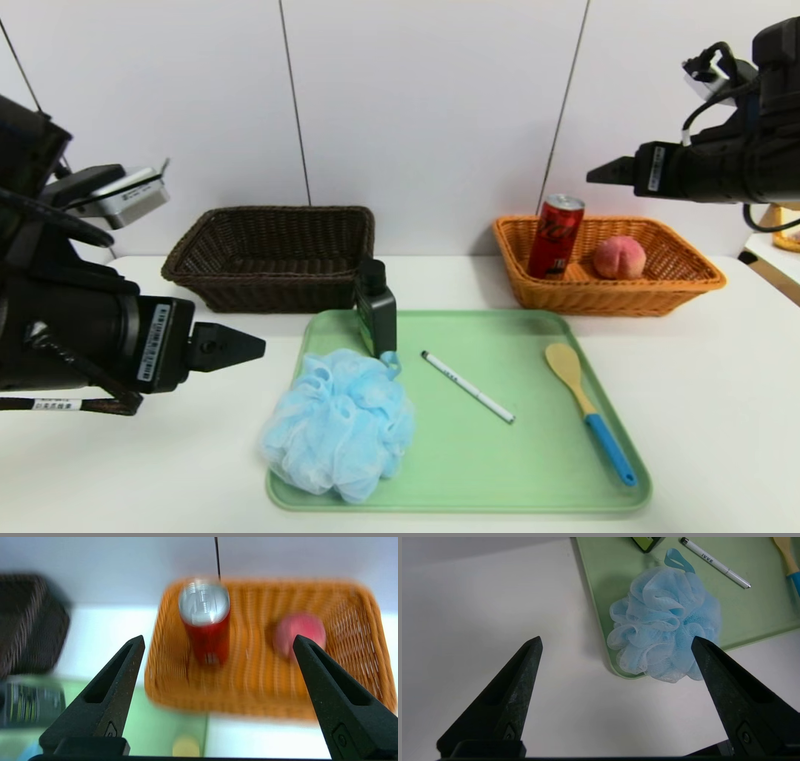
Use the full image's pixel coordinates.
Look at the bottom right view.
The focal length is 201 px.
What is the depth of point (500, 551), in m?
0.282
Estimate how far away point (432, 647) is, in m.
0.267
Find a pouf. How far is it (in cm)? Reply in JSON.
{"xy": [663, 620], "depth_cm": 20.3}
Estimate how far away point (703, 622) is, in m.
0.212
